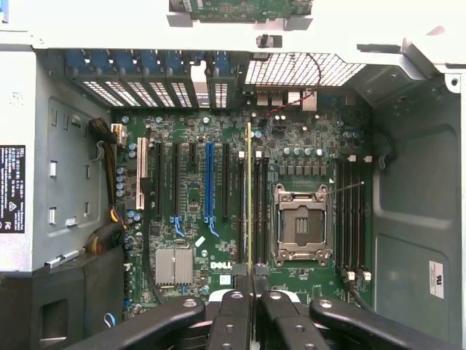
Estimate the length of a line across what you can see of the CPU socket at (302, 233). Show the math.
Actual size ≈ 8.3 cm
Endpoints: (302, 259), (303, 192)
Apparent size = √((303 − 302)² + (259 − 192)²) = 67 px
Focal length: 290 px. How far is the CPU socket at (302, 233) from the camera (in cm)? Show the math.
Depth = focal length × actual size ÷ apparent size = 290 × 8.3 ÷ 67 = 35.9 cm
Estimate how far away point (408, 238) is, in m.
0.296
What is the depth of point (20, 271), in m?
0.206
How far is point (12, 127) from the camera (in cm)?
20.8
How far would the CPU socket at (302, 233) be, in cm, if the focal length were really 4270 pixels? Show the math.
Depth = focal length × actual size ÷ apparent size = 4270 × 8.3 ÷ 67 = 529.0 cm
